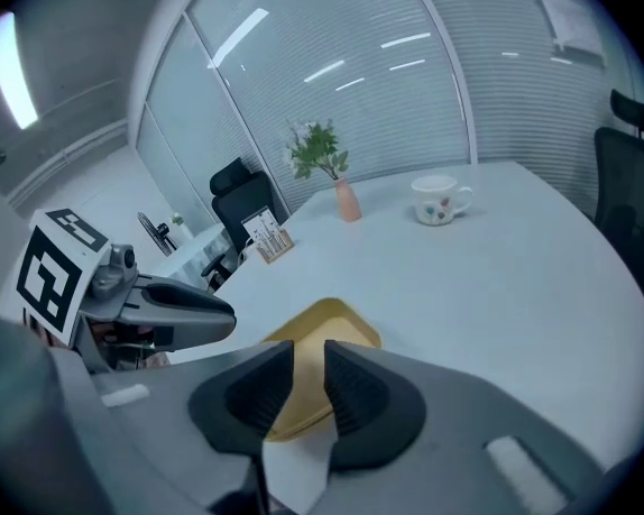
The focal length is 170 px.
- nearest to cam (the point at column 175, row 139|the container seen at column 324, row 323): the container seen at column 324, row 323
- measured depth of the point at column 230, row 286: 46.4cm
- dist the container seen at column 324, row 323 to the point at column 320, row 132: 45.2cm
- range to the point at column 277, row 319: 30.5cm
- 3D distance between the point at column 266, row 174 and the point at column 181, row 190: 144.8cm
